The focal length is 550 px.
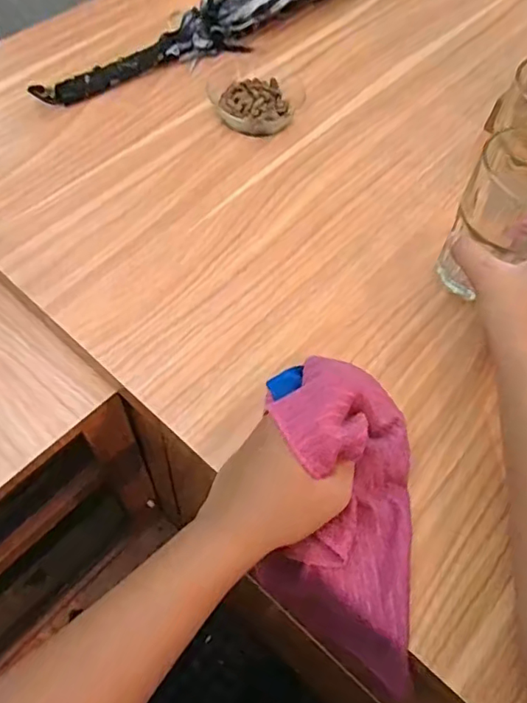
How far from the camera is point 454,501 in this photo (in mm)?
420

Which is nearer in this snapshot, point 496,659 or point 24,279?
point 496,659

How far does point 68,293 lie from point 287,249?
202mm

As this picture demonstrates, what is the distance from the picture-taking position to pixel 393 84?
0.67 m

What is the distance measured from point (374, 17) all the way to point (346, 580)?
68.6cm

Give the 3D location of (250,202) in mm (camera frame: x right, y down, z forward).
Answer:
(-13, -145, 554)

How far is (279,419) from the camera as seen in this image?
36.2cm

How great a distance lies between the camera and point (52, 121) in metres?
0.58

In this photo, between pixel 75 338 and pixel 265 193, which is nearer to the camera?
pixel 75 338

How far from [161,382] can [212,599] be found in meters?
0.18

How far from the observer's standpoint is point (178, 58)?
2.070 ft

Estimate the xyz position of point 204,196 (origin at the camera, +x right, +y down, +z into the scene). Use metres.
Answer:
(-0.057, -0.149, 0.549)

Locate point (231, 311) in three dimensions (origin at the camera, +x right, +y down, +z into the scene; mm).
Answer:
(-28, -34, 487)

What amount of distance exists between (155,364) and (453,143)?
41.2cm

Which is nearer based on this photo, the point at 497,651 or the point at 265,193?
the point at 497,651

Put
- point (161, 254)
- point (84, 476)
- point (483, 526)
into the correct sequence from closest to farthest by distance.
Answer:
point (483, 526)
point (161, 254)
point (84, 476)

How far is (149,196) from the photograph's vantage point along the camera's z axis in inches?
21.46

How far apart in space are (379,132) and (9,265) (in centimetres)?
40.6

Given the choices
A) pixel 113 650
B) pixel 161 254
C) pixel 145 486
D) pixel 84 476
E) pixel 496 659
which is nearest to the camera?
pixel 113 650

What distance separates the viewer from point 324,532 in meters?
0.39

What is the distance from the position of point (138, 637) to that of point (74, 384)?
0.767ft

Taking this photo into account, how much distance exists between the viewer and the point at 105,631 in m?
0.30

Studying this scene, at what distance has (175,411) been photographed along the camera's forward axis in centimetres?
43.9
